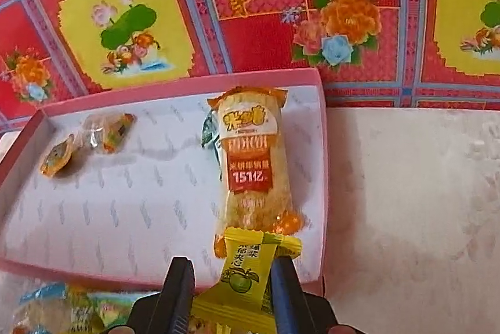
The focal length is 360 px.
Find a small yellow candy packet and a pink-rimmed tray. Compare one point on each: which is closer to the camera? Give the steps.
Small yellow candy packet: at (238, 302), depth ≈ 11.6 cm
Pink-rimmed tray: at (109, 224), depth ≈ 24.4 cm
Comparison: 11.6 < 24.4
Closer to the camera: small yellow candy packet
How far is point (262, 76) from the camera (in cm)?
27.0
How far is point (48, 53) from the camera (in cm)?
28.7
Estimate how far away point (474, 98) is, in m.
0.24
